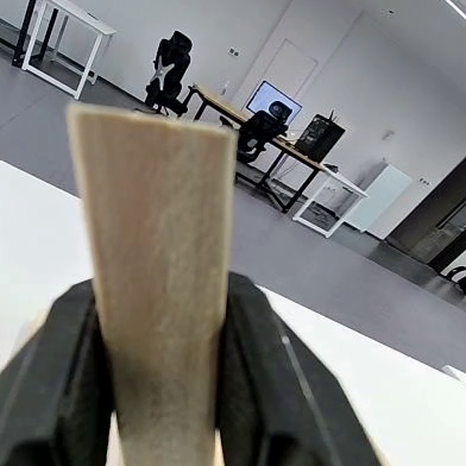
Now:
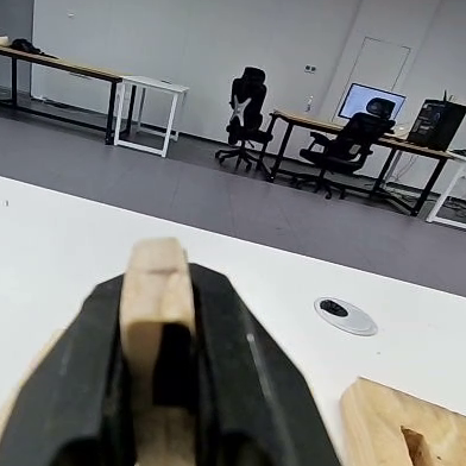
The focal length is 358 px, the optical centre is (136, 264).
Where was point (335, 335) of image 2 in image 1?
hidden
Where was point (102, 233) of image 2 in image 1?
out of view
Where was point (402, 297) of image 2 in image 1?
hidden
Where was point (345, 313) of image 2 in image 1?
hidden
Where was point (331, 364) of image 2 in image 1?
hidden
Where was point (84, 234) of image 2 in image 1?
out of view
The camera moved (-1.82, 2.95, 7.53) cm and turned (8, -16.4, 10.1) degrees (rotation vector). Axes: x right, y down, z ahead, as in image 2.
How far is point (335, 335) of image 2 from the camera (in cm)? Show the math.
In image 1: hidden, so can't triangulate
Estimated depth ≈ 34.5 cm
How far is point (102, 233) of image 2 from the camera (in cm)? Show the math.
In image 1: out of view, so can't triangulate
Estimated depth ≈ 43.5 cm
